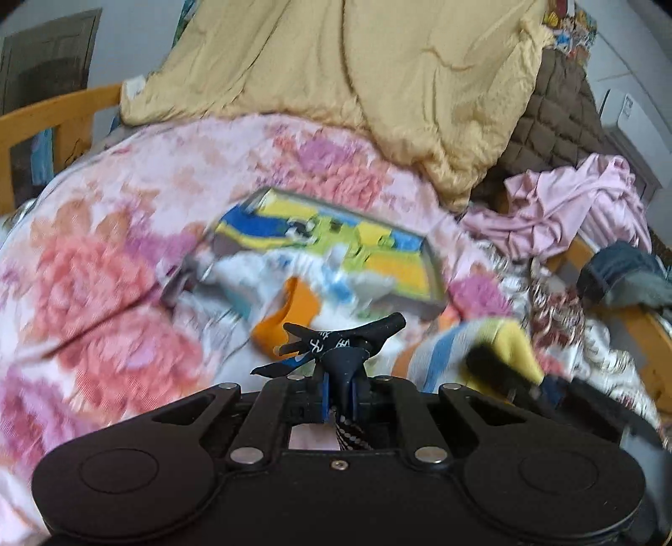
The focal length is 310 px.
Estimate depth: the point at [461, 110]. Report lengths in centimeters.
Approximately 80.8 centimeters.
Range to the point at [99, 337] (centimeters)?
Roughly 22.7 centimeters.
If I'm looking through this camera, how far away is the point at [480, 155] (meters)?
Depth: 0.751 meters.
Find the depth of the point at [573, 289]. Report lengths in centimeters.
Its depth is about 49.2 centimeters.
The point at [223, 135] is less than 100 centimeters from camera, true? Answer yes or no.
yes
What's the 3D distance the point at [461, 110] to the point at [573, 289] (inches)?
Close to 25.4 inches.
